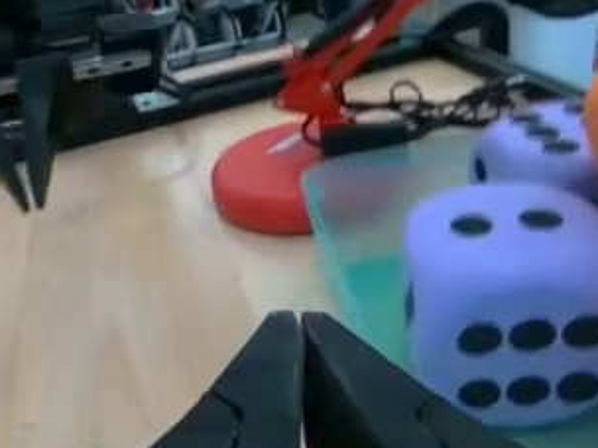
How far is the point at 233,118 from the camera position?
25.42 inches

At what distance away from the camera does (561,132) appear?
33.3 cm

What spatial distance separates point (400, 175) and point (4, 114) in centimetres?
22.5

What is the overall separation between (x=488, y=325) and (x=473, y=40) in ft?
1.786

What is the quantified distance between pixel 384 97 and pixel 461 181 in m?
0.256

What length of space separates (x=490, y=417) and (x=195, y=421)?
23.2cm

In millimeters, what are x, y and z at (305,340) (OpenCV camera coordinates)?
(1, 17, 94)

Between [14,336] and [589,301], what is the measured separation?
0.312m

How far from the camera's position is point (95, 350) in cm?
36.0

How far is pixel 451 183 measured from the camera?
0.396 meters

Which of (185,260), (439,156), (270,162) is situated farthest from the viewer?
(270,162)

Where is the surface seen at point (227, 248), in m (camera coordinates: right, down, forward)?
(-0.050, 0.017, 0.436)

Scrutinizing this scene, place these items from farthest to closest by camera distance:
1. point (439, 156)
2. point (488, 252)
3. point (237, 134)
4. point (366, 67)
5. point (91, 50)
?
point (366, 67) → point (237, 134) → point (439, 156) → point (91, 50) → point (488, 252)

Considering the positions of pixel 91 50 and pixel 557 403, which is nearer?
pixel 557 403

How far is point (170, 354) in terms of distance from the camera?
0.350m

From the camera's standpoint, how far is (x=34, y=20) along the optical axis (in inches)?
12.93

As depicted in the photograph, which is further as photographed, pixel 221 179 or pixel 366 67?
pixel 366 67

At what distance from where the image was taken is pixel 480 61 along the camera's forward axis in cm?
64.1

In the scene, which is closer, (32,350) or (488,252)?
(488,252)

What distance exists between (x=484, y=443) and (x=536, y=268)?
19.2 centimetres

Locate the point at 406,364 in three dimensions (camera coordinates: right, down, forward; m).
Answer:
(0.051, 0.069, 0.320)

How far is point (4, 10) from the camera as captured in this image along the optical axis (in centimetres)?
32.0

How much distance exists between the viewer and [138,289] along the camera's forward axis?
407 millimetres
